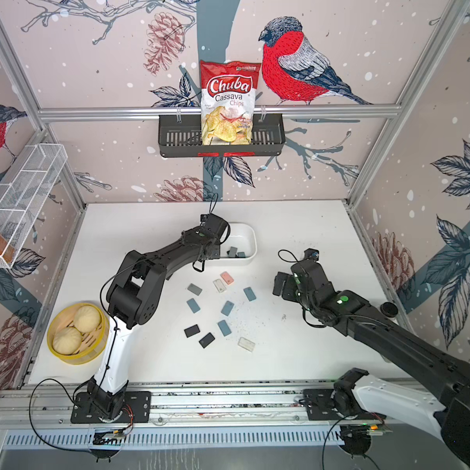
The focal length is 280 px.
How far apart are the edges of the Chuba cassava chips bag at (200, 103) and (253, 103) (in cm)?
16.4
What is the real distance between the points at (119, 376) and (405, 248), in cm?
96.8
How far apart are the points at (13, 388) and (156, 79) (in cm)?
102.1
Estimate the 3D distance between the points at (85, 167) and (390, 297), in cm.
123.7
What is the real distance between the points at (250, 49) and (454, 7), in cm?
51.7
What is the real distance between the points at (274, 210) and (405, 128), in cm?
52.1
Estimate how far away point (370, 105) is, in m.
0.96
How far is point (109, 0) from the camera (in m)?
0.75
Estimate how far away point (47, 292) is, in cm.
102.2
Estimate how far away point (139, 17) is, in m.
0.78
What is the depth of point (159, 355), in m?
0.84
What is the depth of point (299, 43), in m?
0.83
